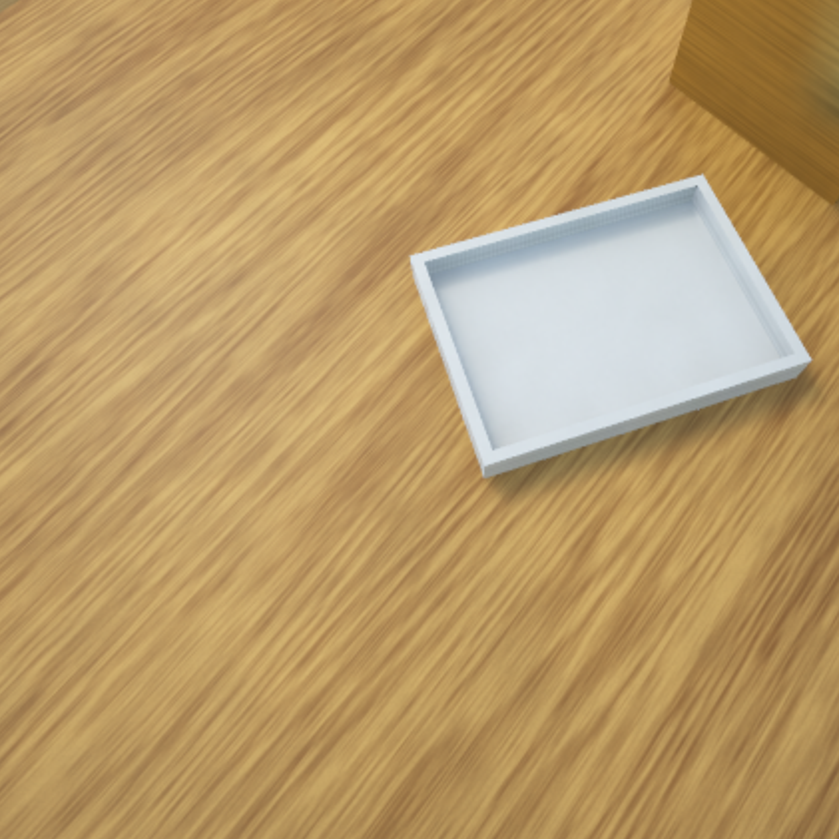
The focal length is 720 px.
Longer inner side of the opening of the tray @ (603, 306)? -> approximately 0.111 m
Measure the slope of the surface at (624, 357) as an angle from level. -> approximately 0 deg
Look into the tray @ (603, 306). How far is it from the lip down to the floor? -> approximately 0.009 m
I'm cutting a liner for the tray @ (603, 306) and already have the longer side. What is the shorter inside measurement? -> approximately 0.078 m
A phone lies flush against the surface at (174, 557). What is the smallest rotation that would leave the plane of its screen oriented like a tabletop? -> approximately 0 deg
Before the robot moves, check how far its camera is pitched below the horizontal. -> approximately 67 deg
